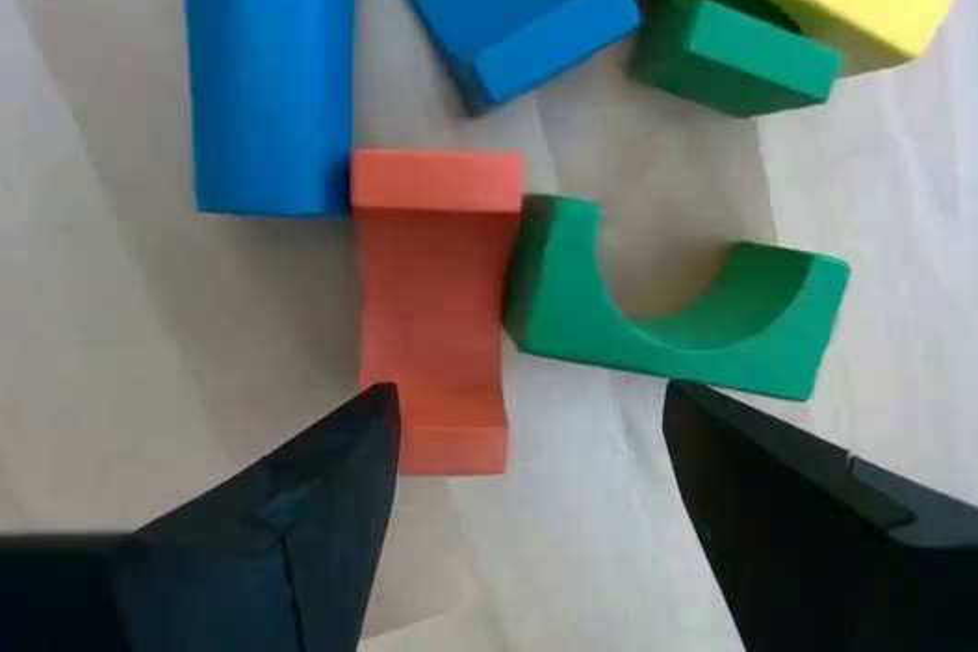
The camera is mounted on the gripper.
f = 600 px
For alignment with the green block at pixel x=730, y=58, what lateral step should the arm take?
1. right 3.4 centimeters
2. left 3.4 centimeters
Answer: 1. right 3.4 centimeters
Determine the lateral and vertical displacement of the end effector required to align it with the yellow block at pixel x=875, y=19 in the gripper frame.
1. right 6.0 centimeters, then up 6.8 centimeters
2. left 6.0 centimeters, then up 6.8 centimeters
3. right 6.0 centimeters, then down 6.8 centimeters
4. left 6.0 centimeters, then down 6.8 centimeters
Answer: 1. right 6.0 centimeters, then up 6.8 centimeters
What is the separation between the fingertips and the blue block at pixel x=270, y=28?
1. 16.5 centimeters
2. 8.0 centimeters
Answer: 2. 8.0 centimeters
How far is it, along the gripper's heading, from the fingertips to the green block at pixel x=730, y=58? (in cm)
Answer: 1.6 centimeters
Project the fingertip-to-yellow block at pixel x=875, y=19 vector onto the approach axis: how long is it?
1. 1.9 centimeters
2. 8.8 centimeters
3. 4.1 centimeters
Answer: 1. 1.9 centimeters
In the wrist camera, up or down from the end effector centerline, how far is the green block at pixel x=730, y=58?
1. up 6.2 centimeters
2. down 6.2 centimeters
Answer: 1. up 6.2 centimeters
